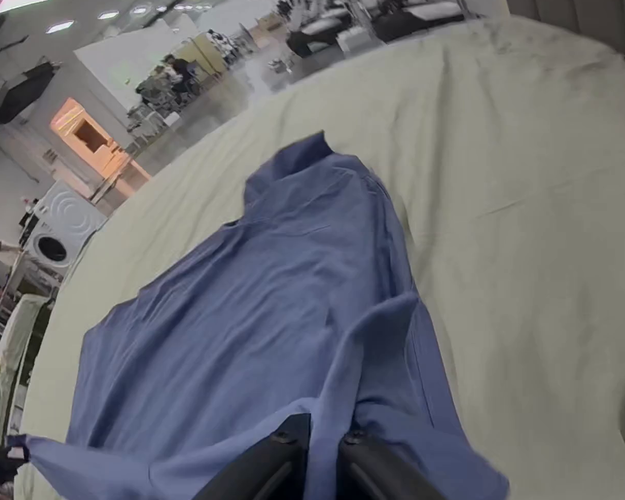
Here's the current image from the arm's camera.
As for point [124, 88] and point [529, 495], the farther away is point [124, 88].
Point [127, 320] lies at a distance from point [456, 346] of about 0.477 m.
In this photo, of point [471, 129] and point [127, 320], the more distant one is point [127, 320].
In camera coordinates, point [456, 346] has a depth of 0.184 m.
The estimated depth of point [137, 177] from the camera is 3.856 m.
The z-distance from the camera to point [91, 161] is 6.046 m.
